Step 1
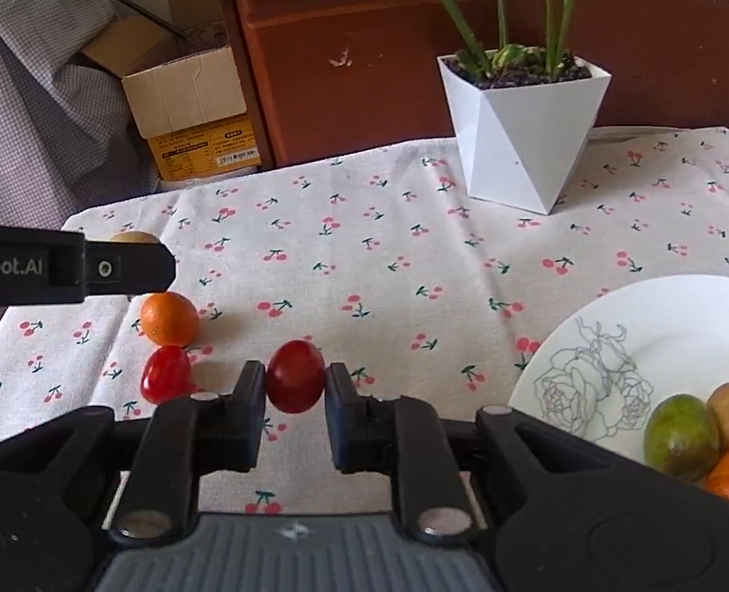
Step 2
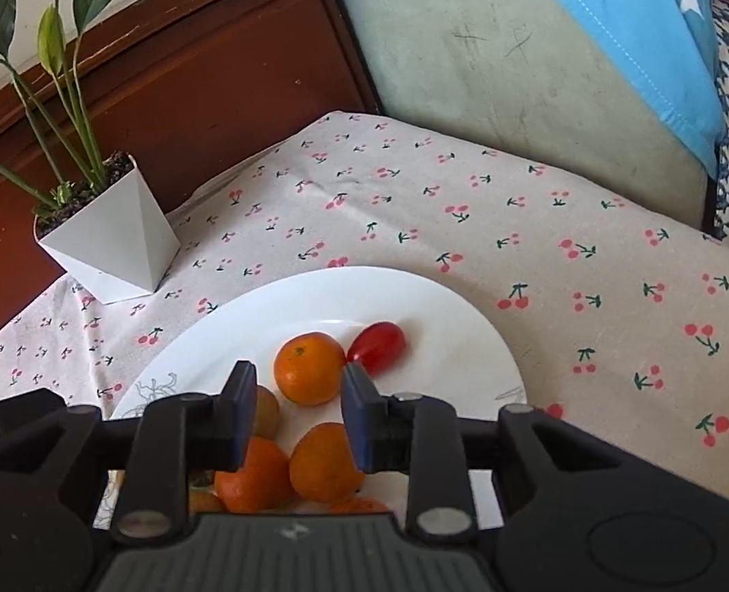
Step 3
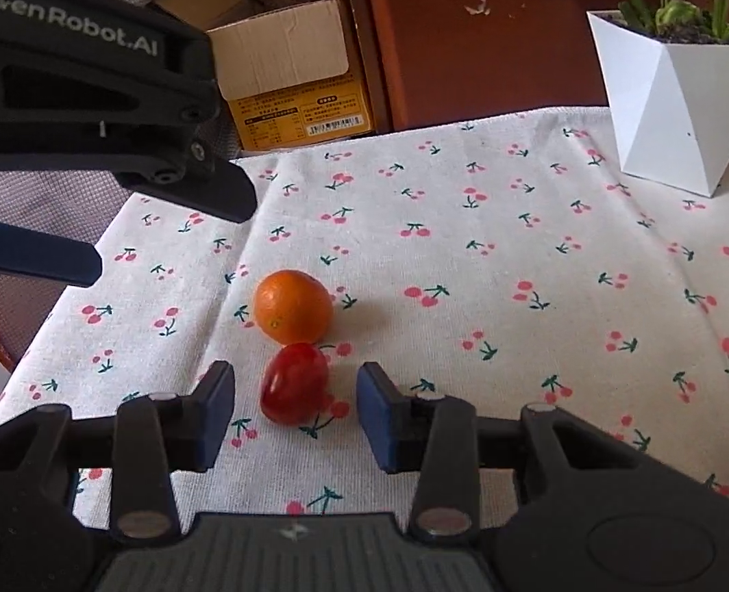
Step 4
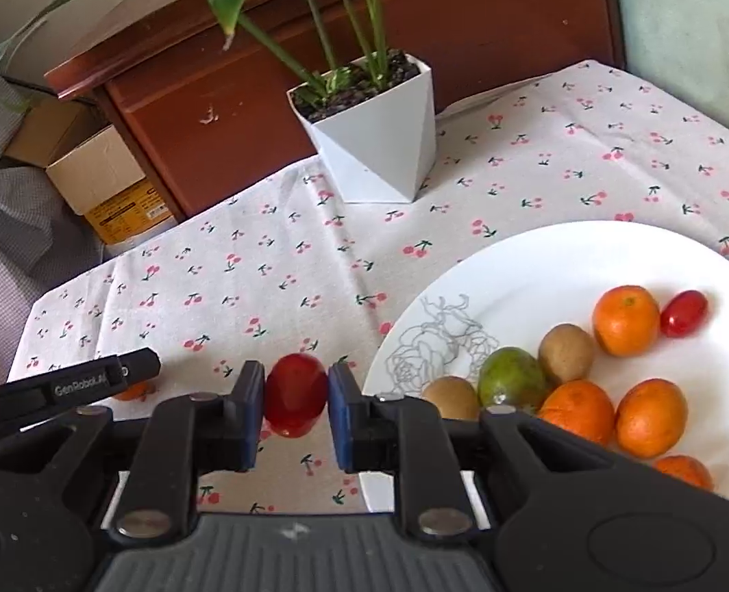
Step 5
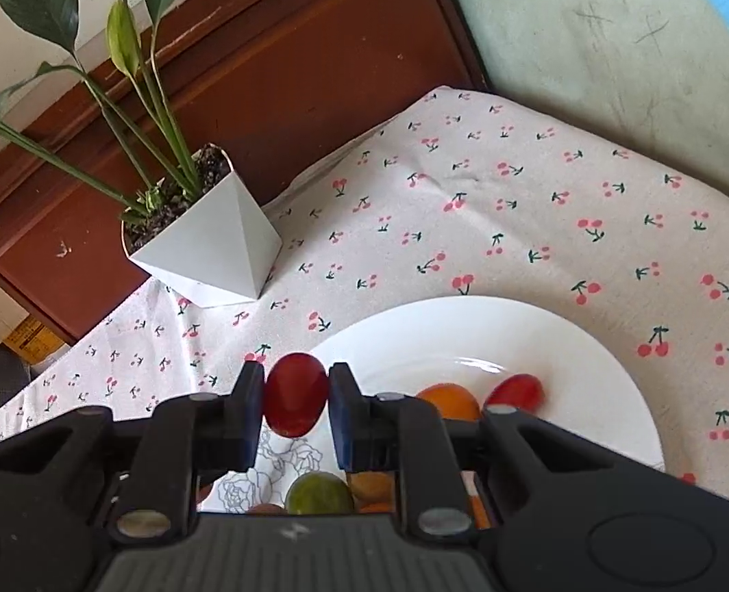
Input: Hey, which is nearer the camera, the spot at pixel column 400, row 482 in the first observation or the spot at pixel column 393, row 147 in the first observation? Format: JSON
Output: {"answer": "spot at pixel column 400, row 482 in the first observation"}
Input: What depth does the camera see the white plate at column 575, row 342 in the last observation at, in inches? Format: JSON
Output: {"answer_in": 8.0}
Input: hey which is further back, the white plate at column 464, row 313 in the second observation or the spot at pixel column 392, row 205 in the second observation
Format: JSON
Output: {"answer": "spot at pixel column 392, row 205 in the second observation"}
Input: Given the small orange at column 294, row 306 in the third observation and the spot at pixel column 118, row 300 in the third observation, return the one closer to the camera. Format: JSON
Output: {"answer": "small orange at column 294, row 306 in the third observation"}
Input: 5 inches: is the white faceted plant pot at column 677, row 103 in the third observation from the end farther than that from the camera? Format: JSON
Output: {"answer": true}
